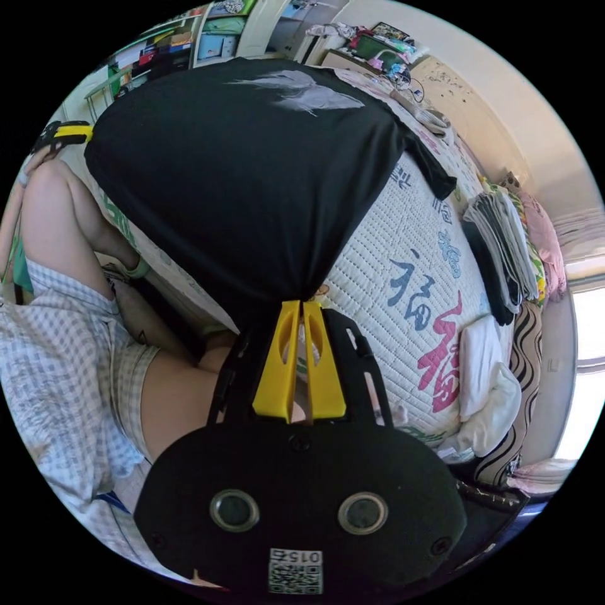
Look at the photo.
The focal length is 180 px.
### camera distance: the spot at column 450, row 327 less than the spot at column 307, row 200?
nope

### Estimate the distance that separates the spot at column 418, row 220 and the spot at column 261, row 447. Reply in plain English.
Around 32.4 cm, point to point.

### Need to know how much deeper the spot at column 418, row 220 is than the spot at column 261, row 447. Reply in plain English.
It's 18.4 cm deeper.

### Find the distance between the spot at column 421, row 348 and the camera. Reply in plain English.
20.2 cm, roughly.

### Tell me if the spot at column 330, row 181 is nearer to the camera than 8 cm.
nope

